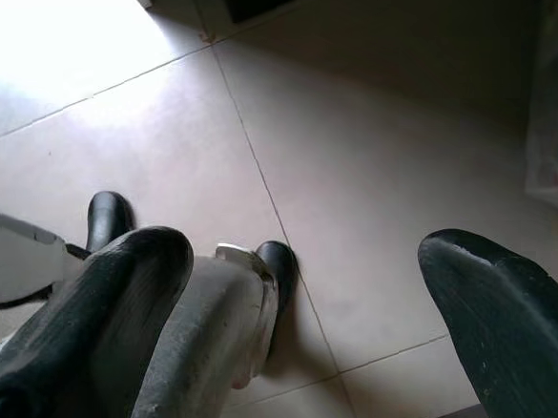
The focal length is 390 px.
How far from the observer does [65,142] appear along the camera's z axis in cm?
66.7

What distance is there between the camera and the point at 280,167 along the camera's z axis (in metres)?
0.634

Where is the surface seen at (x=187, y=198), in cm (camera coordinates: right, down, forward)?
(-15.4, -1.8, 64.9)

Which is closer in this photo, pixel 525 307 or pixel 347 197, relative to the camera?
pixel 525 307

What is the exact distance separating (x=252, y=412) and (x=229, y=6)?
0.670 meters

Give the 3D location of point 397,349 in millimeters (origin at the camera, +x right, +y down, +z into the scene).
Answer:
(190, 225, 617)

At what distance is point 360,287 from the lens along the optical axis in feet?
2.052

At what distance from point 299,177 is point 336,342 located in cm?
27.6

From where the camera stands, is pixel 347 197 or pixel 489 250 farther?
pixel 347 197

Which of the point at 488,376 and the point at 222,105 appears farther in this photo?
the point at 222,105

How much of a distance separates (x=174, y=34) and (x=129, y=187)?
0.273 metres

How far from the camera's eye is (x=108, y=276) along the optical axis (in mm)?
68

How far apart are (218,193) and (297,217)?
0.449 feet

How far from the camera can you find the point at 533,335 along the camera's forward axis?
2.44 inches

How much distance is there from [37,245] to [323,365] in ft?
1.512

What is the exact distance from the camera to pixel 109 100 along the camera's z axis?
0.660m

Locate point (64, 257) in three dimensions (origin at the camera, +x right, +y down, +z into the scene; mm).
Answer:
(-219, 49, 390)

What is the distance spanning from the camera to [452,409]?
612mm

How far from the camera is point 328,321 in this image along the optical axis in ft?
2.069

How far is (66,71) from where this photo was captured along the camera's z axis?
666 millimetres
